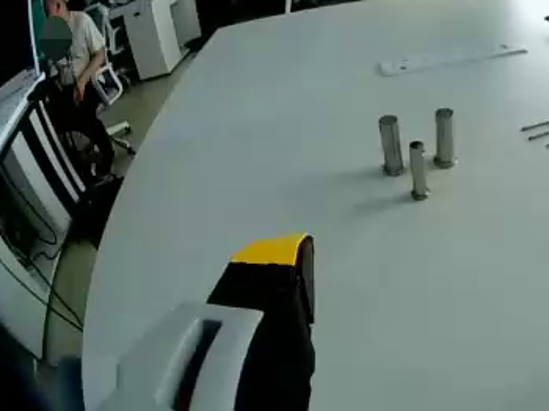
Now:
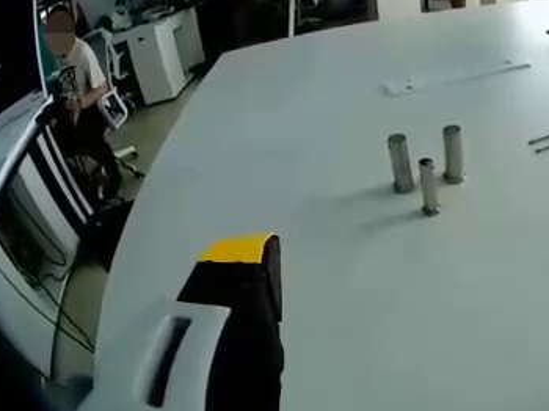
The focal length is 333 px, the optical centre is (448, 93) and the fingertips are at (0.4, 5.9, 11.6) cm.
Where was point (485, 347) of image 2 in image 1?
[471, 335]
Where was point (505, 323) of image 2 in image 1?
[492, 312]
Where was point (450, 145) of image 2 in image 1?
[442, 128]
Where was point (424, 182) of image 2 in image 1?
[414, 165]
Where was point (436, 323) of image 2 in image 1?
[424, 309]
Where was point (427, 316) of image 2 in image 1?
[415, 301]
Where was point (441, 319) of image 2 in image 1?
[429, 304]
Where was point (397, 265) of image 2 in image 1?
[386, 249]
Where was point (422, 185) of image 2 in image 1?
[412, 169]
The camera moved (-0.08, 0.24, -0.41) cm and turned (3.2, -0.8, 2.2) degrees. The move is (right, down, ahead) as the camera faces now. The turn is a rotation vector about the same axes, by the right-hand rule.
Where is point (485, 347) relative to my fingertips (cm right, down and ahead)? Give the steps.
Match in image 1: (471, 335)
Lens distortion: too large to triangulate
Depth ≈ 18.6 cm
Right of the camera ≈ 2.7 cm
Down from the camera ≈ 18.2 cm
From the fingertips = (right, down, depth) - fingertips = (2.7, 18.2, 18.6) - (0.4, 5.9, 11.6) = (2.3, 12.3, 7.0) cm
Between the fingers? no
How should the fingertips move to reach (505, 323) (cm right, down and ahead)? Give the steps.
Match in image 1: (492, 312)
Lens distortion: too large to triangulate
Depth ≈ 20.3 cm
Right of the camera ≈ 4.3 cm
Down from the camera ≈ 17.3 cm
From the fingertips = (right, down, depth) - fingertips = (4.3, 17.3, 20.3) - (0.4, 5.9, 11.6) = (3.9, 11.4, 8.7) cm
Between the fingers? no
